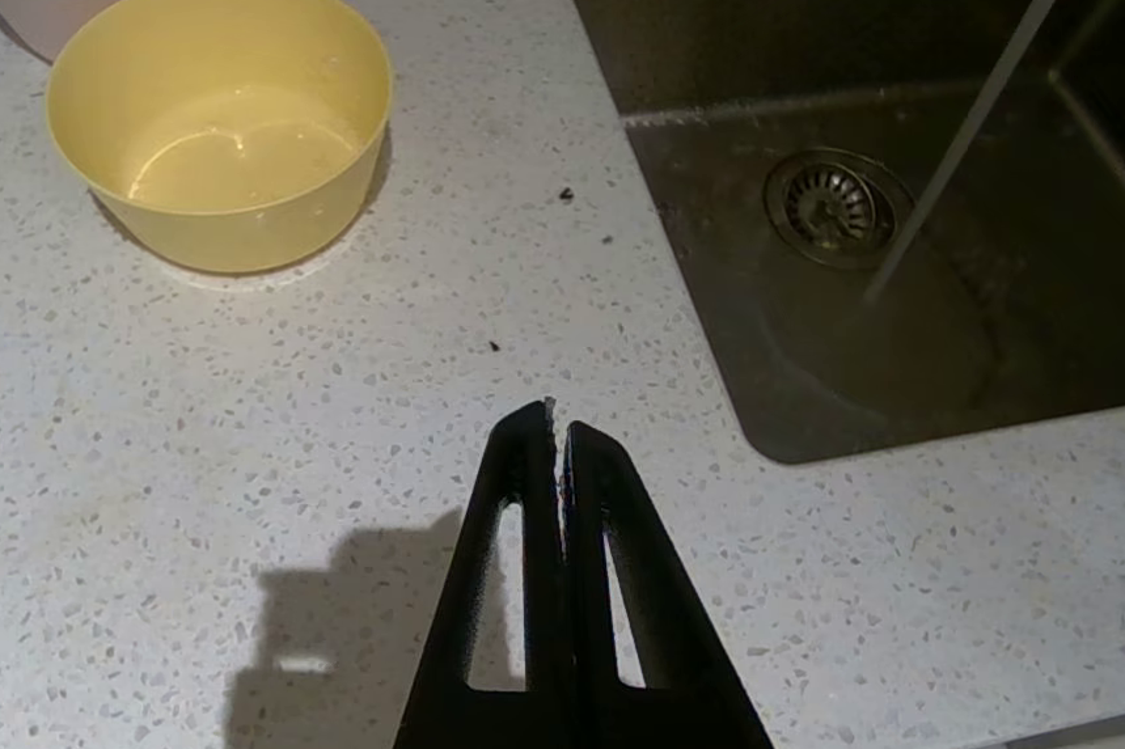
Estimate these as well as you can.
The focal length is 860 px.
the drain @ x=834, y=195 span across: 10.0 cm
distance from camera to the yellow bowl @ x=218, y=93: 33.9 cm
